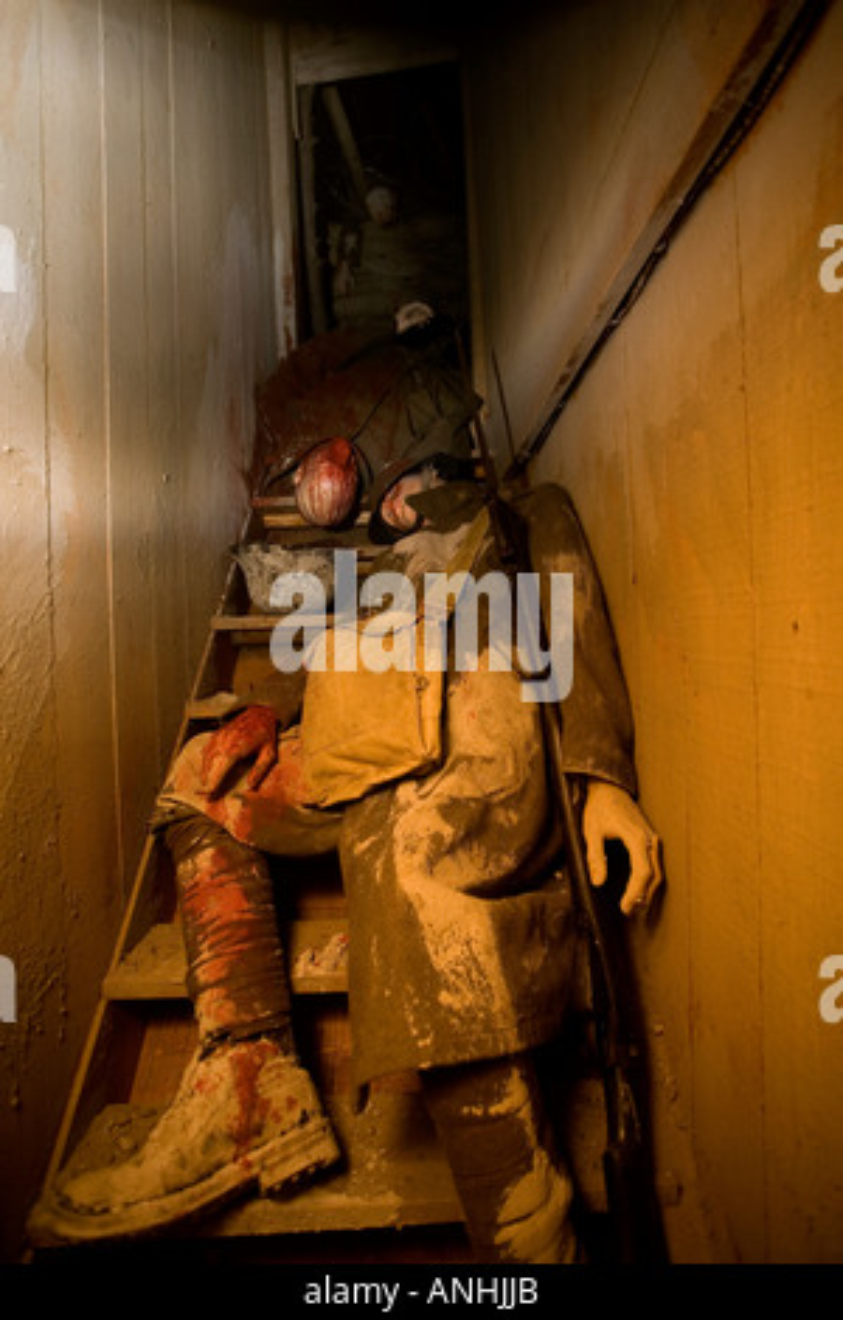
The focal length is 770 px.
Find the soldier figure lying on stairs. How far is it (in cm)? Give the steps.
Location: (411, 914)
Endpoints: (268, 1192), (554, 492)
Apparent span = √((554 − 268)² + (1192 − 492)²) = 756 px
Actual span ≈ 104.9 cm
Distance = focal length × actual span ÷ apparent span = 770 × 104.9 ÷ 756 = 106.8 cm
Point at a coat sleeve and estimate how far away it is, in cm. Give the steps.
Location: (591, 644)
Endpoints: (549, 484), (622, 787)
Apparent span = √((622 − 549)² + (787 − 484)²) = 312 px
Actual span ≈ 48.4 cm
Distance = focal length × actual span ÷ apparent span = 770 × 48.4 ÷ 312 = 119.4 cm
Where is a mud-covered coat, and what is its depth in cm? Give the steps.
Location: (459, 841)
Endpoints: (386, 1071), (560, 492)
Apparent span = √((560 − 386)² + (1071 − 492)²) = 605 px
Actual span ≈ 83.8 cm
Distance = focal length × actual span ÷ apparent span = 770 × 83.8 ÷ 605 = 106.7 cm
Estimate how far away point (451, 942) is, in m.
0.997
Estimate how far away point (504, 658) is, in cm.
121.8
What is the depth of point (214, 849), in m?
1.261
